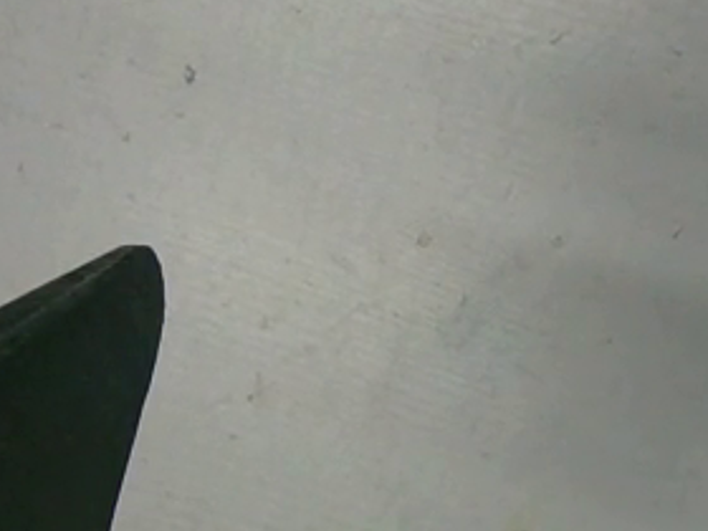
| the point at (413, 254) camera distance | 32.7 centimetres |
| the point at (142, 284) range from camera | 14.9 centimetres |
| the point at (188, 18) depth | 32.6 centimetres |
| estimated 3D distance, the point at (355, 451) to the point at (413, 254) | 7.1 centimetres |
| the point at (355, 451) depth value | 34.7 centimetres |
